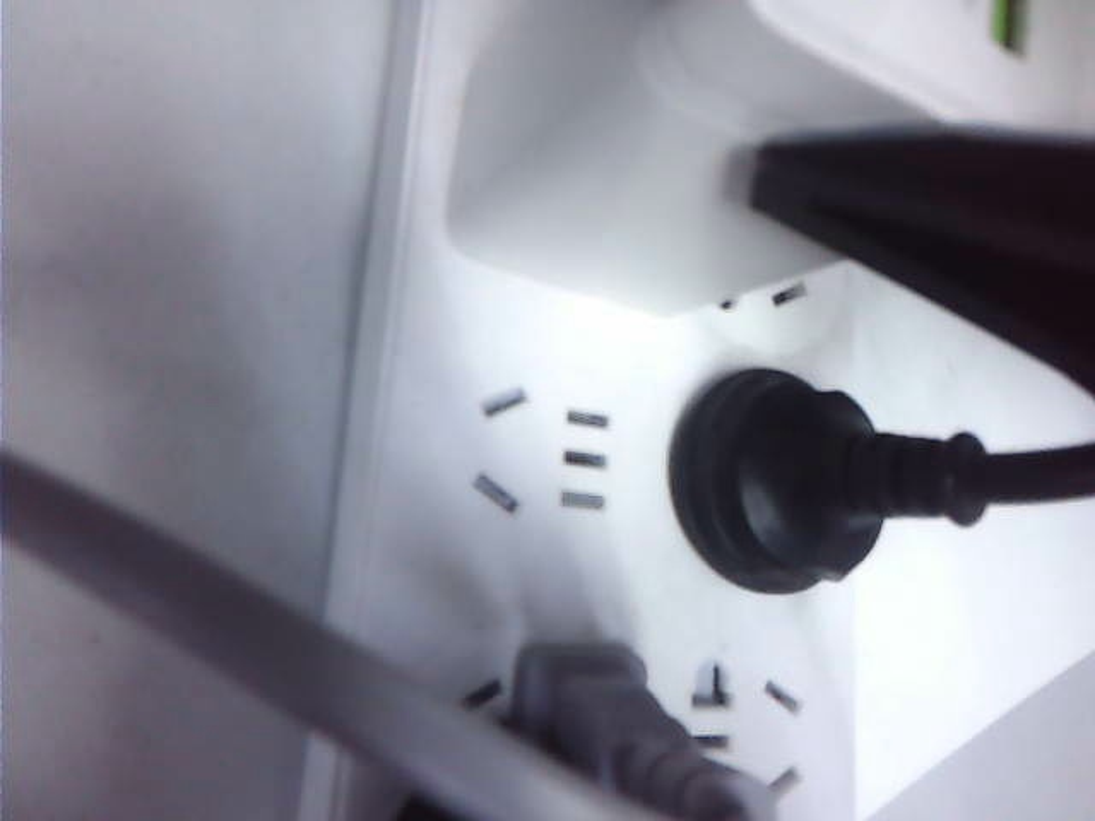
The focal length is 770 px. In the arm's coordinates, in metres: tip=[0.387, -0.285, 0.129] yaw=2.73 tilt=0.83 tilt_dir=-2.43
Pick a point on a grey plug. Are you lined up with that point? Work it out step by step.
Grey plug: at (599, 720)
Going straight down, the gripper lands at: (460, 711)
Error right in the image ~ 0.013 m
Error up in the image ~ 0.001 m
Image right, in the arm's axes = (cos(yaw), sin(yaw)) = (cos(2.73), sin(2.73)) = (-0.916, 0.400)
Image up, in the arm's axes = (-sin(yaw), cos(yaw)) = (-0.400, -0.916)
Move = error right * image right + error up * image up = 0.013 * (-0.916, 0.400) + 0.001 * (-0.400, -0.916) = (-0.012, 0.004) m
New position = tip + move = (0.387, -0.285) + (-0.012, 0.004) = (0.375, -0.281) m
Length of the move = sqrt((-0.012)**2 + 0.004**2) = 0.013 m
Lined up (within 0.02 m)? 0.013 < 0.02, so yes
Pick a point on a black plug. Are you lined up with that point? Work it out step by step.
Black plug: at (779, 484)
Going straight down, the gripper lands at: (460, 711)
Error right in the image ~ 0.043 m
Error up in the image ~ 0.032 m
Image right, in the arm's axes = (cos(yaw), sin(yaw)) = (cos(2.73), sin(2.73)) = (-0.916, 0.400)
Image up, in the arm's axes = (-sin(yaw), cos(yaw)) = (-0.400, -0.916)
Move = error right * image right + error up * image up = 0.043 * (-0.916, 0.400) + 0.032 * (-0.400, -0.916) = (-0.052, -0.012) m
New position = tip + move = (0.387, -0.285) + (-0.052, -0.012) = (0.335, -0.297) m
Length of the move = sqrt((-0.052)**2 + (-0.012)**2) = 0.053 m
Lined up (within 0.02 m)? 0.053 >= 0.02, so no
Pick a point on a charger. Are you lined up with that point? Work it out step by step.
Charger: at (599, 171)
Going straight down, the gripper lands at: (460, 711)
Error right in the image ~ 0.000 m
Error up in the image ~ 0.060 m
Image right, in the arm's axes = (cos(yaw), sin(yaw)) = (cos(2.73), sin(2.73)) = (-0.916, 0.400)
Image up, in the arm's axes = (-sin(yaw), cos(yaw)) = (-0.400, -0.916)
Move = error right * image right + error up * image up = 0.000 * (-0.916, 0.400) + 0.060 * (-0.400, -0.916) = (-0.024, -0.055) m
New position = tip + move = (0.387, -0.285) + (-0.024, -0.055) = (0.363, -0.340) m
Length of the move = sqrt((-0.024)**2 + (-0.055)**2) = 0.060 m
Lined up (within 0.02 m)? 0.060 >= 0.02, so no
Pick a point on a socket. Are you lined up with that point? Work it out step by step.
Socket: at (584, 460)
Going straight down, the gripper lands at: (460, 711)
Error right in the image ~ 0.016 m
Error up in the image ~ 0.035 m
Image right, in the arm's axes = (cos(yaw), sin(yaw)) = (cos(2.73), sin(2.73)) = (-0.916, 0.400)
Image up, in the arm's axes = (-sin(yaw), cos(yaw)) = (-0.400, -0.916)
Move = error right * image right + error up * image up = 0.016 * (-0.916, 0.400) + 0.035 * (-0.400, -0.916) = (-0.029, -0.026) m
New position = tip + move = (0.387, -0.285) + (-0.029, -0.026) = (0.358, -0.311) m
Length of the move = sqrt((-0.029)**2 + (-0.026)**2) = 0.039 m
Lined up (within 0.02 m)? 0.039 >= 0.02, so no
